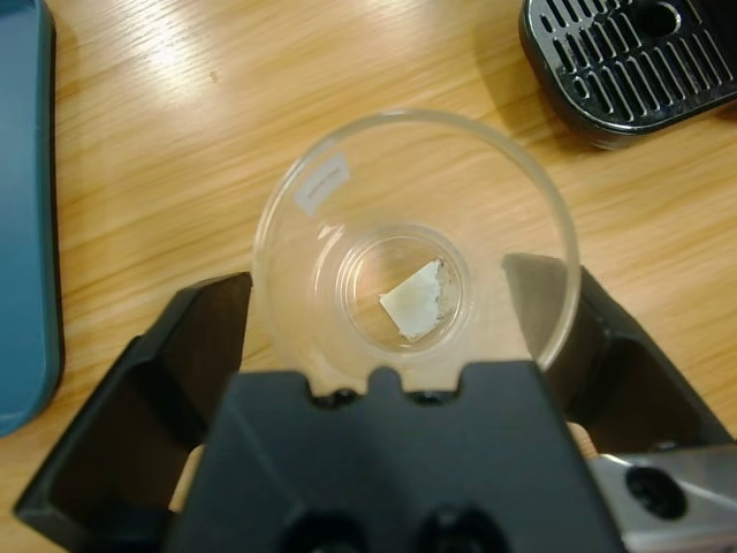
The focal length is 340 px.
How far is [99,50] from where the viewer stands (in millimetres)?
170

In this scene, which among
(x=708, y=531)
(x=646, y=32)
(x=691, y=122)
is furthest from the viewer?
(x=691, y=122)

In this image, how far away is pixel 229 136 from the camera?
0.164 m

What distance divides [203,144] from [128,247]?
0.061 meters

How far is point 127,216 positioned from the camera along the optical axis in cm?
16.4

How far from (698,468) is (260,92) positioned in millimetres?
199

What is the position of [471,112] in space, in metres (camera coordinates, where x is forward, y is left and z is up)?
(0.160, -0.045, 0.087)

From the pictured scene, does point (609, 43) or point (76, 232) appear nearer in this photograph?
point (609, 43)

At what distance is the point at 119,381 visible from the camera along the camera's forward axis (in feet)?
0.220

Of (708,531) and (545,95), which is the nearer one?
(708,531)

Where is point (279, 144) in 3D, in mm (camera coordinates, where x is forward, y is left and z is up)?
(163, 46, 73)

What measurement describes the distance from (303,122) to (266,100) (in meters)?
0.021

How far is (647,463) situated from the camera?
0.048 m

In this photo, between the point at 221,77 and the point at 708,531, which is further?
the point at 221,77

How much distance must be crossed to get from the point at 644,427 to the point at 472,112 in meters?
0.146

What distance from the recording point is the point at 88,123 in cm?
16.8

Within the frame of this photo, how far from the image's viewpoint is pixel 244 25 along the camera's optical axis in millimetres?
167

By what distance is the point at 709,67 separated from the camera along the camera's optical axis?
5.18 inches

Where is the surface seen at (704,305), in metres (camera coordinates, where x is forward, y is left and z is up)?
(0.150, -0.147, -0.003)

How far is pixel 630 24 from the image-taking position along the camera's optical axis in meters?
0.135

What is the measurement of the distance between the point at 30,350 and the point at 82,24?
0.560ft

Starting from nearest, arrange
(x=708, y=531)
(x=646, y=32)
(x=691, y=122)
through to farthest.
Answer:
(x=708, y=531) < (x=646, y=32) < (x=691, y=122)

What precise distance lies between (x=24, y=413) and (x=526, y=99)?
0.902 ft
